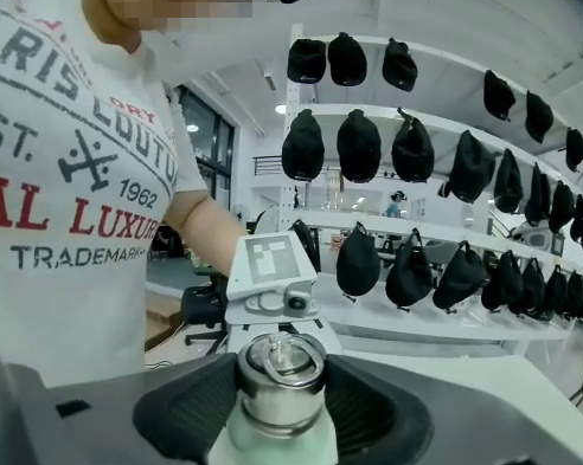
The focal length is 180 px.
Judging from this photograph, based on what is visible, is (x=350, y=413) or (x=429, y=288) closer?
(x=350, y=413)

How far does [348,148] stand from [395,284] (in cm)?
46.1

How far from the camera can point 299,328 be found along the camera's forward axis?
158 millimetres

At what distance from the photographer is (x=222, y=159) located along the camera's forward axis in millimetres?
5552

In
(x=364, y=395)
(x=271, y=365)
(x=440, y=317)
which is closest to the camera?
(x=364, y=395)

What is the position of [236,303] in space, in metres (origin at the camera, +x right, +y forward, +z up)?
(-0.056, 0.167, -0.071)

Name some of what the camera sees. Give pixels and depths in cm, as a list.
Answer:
- steel lid (279,381): 6.6 cm

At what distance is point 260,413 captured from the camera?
0.064 meters

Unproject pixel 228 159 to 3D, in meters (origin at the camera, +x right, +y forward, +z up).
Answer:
(-2.107, 5.844, 2.550)

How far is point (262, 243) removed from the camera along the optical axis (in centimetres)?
18.4

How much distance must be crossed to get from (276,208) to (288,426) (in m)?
1.203

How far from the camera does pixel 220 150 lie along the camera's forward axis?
5462 millimetres

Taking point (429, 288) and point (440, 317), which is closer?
point (429, 288)

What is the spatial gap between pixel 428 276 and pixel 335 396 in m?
0.621

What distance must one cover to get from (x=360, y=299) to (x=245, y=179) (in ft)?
21.024

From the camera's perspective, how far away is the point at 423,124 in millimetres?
543

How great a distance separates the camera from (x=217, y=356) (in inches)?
3.08

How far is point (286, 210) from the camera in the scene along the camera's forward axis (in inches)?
25.93
